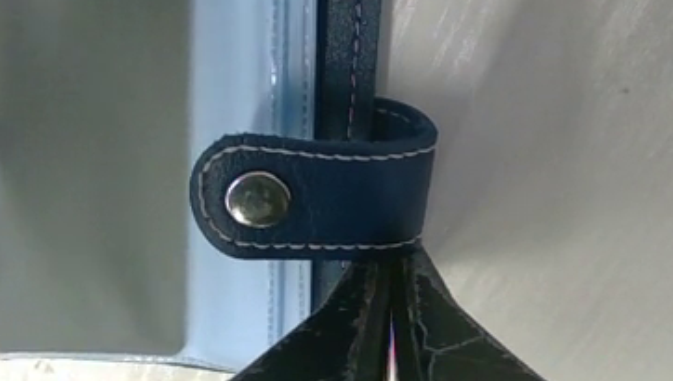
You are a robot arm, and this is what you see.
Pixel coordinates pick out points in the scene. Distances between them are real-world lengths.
Between pixel column 296, row 281 and pixel column 231, row 363, the distance is 2.5 cm.
Pixel column 194, row 259 sits 15.0 cm from the camera.
Relative to the camera, pixel column 337, row 15 sits at a depth of 12.8 cm.
